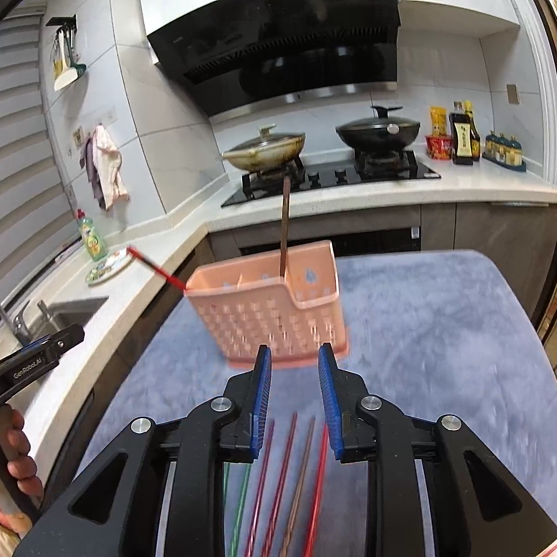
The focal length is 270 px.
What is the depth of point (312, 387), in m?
0.323
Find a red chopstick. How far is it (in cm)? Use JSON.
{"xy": [155, 268], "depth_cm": 28.0}
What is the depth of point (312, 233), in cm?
79.4
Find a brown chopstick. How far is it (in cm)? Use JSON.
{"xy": [284, 223], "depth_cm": 30.7}
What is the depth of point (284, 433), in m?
0.279
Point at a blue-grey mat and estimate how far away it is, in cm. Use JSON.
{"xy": [442, 321], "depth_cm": 34.8}
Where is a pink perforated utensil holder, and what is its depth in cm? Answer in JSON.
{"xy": [258, 313], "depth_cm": 30.4}
